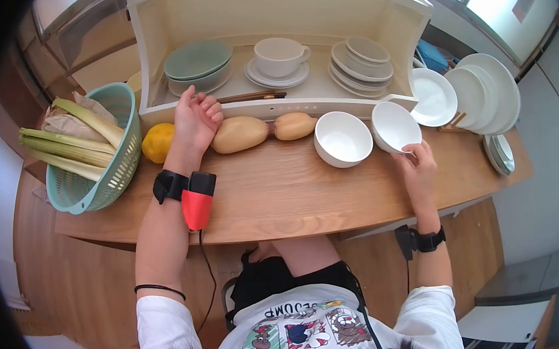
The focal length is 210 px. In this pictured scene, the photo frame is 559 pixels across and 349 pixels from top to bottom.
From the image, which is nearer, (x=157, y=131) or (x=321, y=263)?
(x=157, y=131)

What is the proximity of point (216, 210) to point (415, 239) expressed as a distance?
354mm

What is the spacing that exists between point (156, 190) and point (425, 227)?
42.7 centimetres

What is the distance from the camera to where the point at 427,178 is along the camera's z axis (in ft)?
0.899

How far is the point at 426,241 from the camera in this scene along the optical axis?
27.9 cm

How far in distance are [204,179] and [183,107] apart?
0.114m

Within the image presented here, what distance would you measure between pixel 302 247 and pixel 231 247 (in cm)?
58.7

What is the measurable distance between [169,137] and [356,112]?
339 mm

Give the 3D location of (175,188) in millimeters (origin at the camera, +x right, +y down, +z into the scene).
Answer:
(-145, 18, 260)

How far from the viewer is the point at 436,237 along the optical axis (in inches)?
10.52

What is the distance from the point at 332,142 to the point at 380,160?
104 millimetres

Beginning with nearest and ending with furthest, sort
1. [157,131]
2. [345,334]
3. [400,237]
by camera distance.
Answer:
1. [345,334]
2. [157,131]
3. [400,237]

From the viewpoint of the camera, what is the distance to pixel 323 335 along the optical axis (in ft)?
0.645

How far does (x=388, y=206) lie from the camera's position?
332 mm

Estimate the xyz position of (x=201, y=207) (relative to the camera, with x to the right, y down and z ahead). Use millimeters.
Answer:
(-105, 43, 258)

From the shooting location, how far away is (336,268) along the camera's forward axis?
2.250 feet

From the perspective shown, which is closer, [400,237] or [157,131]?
[157,131]

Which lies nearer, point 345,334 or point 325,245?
point 345,334

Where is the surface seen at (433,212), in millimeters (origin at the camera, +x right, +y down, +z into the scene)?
(260, 65, 274)

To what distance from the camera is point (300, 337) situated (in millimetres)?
217

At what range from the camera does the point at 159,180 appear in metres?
0.253

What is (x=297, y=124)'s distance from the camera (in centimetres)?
34.8

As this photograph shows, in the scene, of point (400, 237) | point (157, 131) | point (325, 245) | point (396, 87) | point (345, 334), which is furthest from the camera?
point (325, 245)
